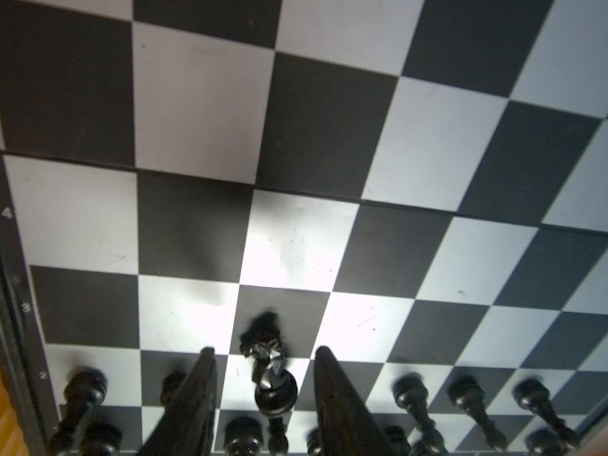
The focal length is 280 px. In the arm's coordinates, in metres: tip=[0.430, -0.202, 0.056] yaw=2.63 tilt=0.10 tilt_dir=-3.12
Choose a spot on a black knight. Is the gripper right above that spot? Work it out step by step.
Black knight: at (269, 374)
Spot straight below the gripper: (259, 318)
Gap right in the image ~ 0.003 m
Gap up in the image ~ -0.020 m
Image right, in the arm's axes = (cos(yaw), sin(yaw)) = (cos(2.63), sin(2.63)) = (-0.872, 0.490)
Image up, in the arm's axes = (-sin(yaw), cos(yaw)) = (-0.490, -0.872)
Move = gap right * image right + gap up * image up = 0.003 * (-0.872, 0.490) + (-0.020) * (-0.490, -0.872) = (0.007, 0.019) m
Target = tip + move = (0.430, -0.202) + (0.007, 0.019) = (0.437, -0.183) m
Distance to move = sqrt(0.007**2 + 0.019**2) = 0.02025 m
Lined up (within 0.02 m)? 0.02025 >= 0.02, so no
